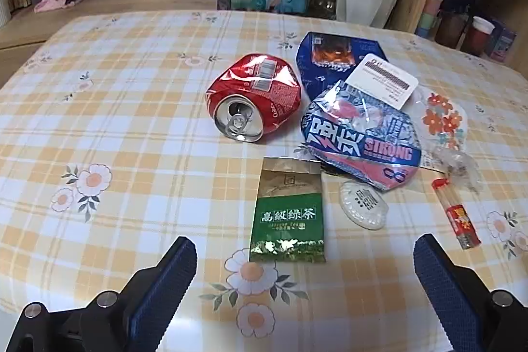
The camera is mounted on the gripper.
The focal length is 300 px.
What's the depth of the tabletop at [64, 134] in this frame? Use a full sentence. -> The z-distance from the camera to the tabletop is 0.256 metres.
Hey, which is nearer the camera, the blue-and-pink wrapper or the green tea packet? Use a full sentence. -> In this photo, of the blue-and-pink wrapper and the green tea packet, the one closer to the camera is the green tea packet.
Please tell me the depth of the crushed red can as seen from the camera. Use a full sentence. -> The camera sees the crushed red can at a depth of 0.262 metres.
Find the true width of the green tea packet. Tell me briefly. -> For the green tea packet, the width is 0.055 metres.
